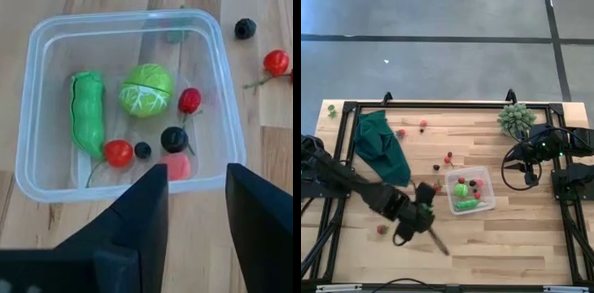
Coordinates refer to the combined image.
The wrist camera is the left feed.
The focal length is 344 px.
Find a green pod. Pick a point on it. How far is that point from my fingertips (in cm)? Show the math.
Where the fingertips would meet: pixel (199, 178), depth ~ 10.9 cm
Green pod: pixel (87, 113), depth ~ 31.5 cm
Ahead = object depth - fingertip depth = 31.5 - 10.9 = 20.6 cm
Right of the fingertips ~ -8.3 cm
Down from the fingertips ~ -2.5 cm
Total distance = sqrt(ahead**2 + right**2 + down**2) = sqrt(20.6**2 + (-8.3)**2 + (-2.5)**2) = 22.3 cm
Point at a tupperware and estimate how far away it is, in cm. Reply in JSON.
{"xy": [129, 154], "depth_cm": 31.4}
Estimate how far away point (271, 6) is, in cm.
42.5
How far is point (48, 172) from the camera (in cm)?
32.3
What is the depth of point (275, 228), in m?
0.067
